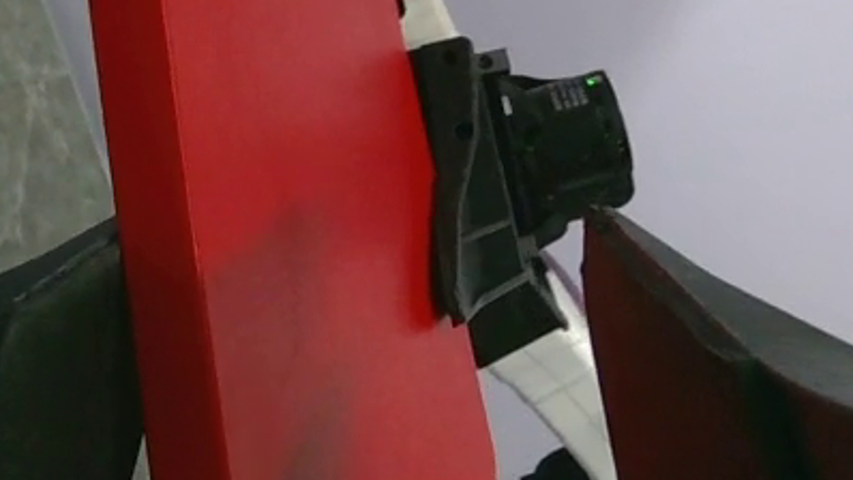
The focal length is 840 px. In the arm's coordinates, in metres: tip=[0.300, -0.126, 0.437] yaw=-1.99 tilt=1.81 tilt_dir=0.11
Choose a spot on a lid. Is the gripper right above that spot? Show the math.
Lid: pixel (268, 243)
Spot straight below the gripper: (286, 260)
Offset right in the picture ≈ -0.005 m
Offset up in the picture ≈ -0.003 m
Picture right, in the arm's axes = (cos(yaw), sin(yaw)) = (cos(-1.99), sin(-1.99)) = (-0.407, -0.913)
Picture up, in the arm's axes = (-sin(yaw), cos(yaw)) = (0.913, -0.407)
Move = offset right · picture right + offset up · picture up = -0.005 · (-0.407, -0.913) + (-0.003) · (0.913, -0.407) = (-0.001, 0.006) m
New position = tip + move = (0.300, -0.126) + (-0.001, 0.006) = (0.299, -0.120) m
Length of the move = √((-0.001)² + 0.006²) = 0.006 m
Lined up (within 0.02 m)? 0.006 < 0.02, so yes
